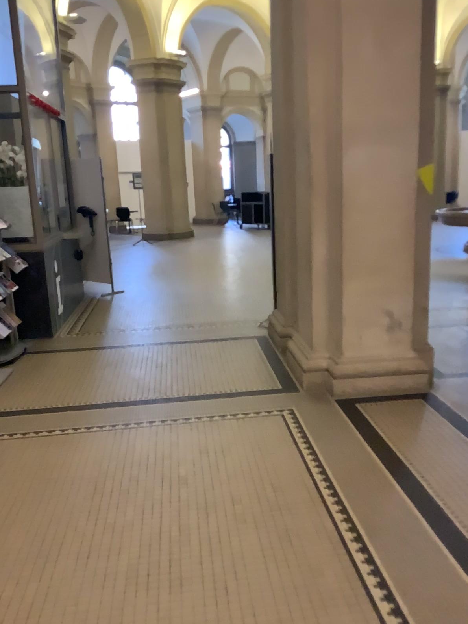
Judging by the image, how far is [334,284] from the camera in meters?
4.40

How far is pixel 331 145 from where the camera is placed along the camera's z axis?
4.23m

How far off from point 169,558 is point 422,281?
2.77 metres

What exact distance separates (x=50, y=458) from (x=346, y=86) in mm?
2974

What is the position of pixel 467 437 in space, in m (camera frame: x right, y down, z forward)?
(1.38, 0.74, 3.64)

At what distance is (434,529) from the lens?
9.00ft

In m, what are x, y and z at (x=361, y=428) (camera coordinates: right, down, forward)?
(0.80, 0.73, 3.90)

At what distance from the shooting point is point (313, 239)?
460 centimetres

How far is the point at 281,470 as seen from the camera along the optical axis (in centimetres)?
338

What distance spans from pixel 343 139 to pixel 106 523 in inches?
110

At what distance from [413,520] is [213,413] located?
1.73 meters

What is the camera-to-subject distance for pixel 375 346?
4.47m

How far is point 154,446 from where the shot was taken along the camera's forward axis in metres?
3.75

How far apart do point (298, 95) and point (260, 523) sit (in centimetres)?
294

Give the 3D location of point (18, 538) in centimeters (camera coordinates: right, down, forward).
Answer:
(-97, 102, 285)

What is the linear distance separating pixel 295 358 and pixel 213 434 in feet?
4.04

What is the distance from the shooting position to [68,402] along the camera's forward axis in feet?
15.0

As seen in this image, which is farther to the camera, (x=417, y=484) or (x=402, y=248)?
(x=402, y=248)

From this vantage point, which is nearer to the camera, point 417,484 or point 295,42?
point 417,484

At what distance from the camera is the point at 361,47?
13.2ft
